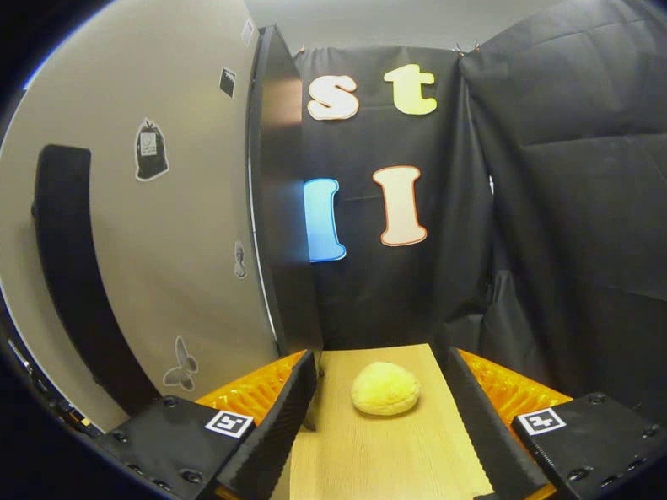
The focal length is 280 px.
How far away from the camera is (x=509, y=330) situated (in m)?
0.59

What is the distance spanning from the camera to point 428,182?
759 millimetres

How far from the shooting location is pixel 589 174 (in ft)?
1.08

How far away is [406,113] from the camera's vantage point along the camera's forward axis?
0.74 meters

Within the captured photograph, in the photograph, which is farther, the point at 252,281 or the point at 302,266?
the point at 302,266

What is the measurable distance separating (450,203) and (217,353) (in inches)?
29.15

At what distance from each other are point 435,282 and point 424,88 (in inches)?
29.10

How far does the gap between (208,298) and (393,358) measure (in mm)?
578

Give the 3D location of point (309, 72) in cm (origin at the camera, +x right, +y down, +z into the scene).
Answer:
(-11.4, -68.9, 76.2)

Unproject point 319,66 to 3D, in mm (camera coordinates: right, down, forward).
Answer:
(-85, -727, 759)

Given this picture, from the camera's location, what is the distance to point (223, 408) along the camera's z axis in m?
0.08

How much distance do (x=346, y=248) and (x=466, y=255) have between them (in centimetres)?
35.4

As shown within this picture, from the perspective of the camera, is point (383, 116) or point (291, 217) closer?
point (291, 217)

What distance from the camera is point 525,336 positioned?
21.24 inches

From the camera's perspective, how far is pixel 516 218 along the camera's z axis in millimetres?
565

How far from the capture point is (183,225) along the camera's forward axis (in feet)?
0.67

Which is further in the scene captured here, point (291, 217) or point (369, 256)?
point (369, 256)
